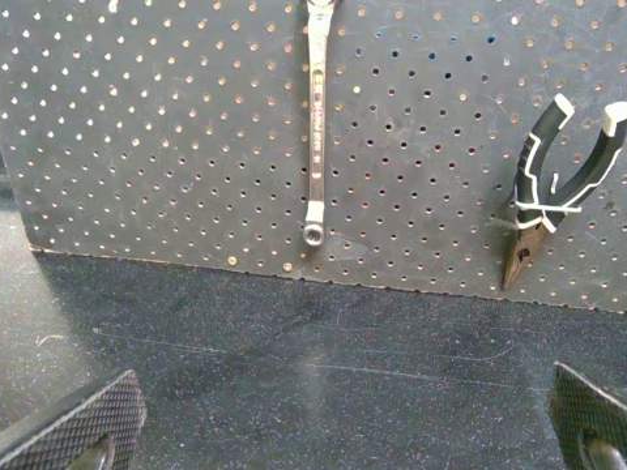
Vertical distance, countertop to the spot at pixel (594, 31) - 220 mm
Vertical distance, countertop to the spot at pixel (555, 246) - 60 mm
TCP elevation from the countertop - 154 mm
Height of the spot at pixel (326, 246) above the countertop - 37 mm
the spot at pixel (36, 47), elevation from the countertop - 188 mm
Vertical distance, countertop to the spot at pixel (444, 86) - 178 mm
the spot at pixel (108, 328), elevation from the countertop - 0 mm
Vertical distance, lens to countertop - 233 mm
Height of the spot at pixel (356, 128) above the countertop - 143 mm
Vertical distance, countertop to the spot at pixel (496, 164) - 124 mm
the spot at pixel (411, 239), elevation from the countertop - 52 mm
